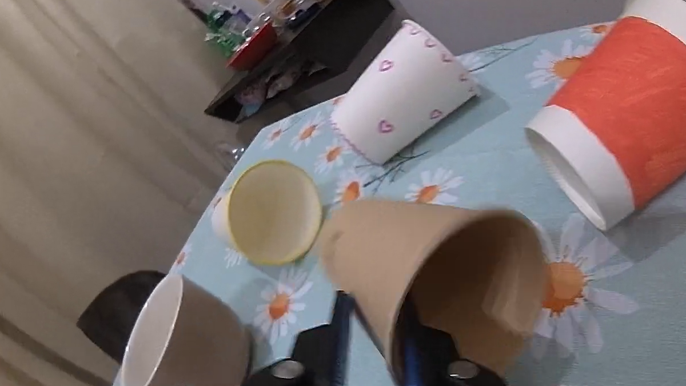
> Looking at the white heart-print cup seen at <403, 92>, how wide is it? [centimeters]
5.9 centimeters.
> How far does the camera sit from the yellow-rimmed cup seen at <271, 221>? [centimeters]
24.7 centimeters.
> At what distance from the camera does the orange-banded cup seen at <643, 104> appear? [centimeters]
8.5 centimeters.
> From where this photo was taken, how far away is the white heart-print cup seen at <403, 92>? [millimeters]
210 millimeters.
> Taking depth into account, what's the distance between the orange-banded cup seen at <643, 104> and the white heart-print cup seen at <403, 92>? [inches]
5.8 inches.
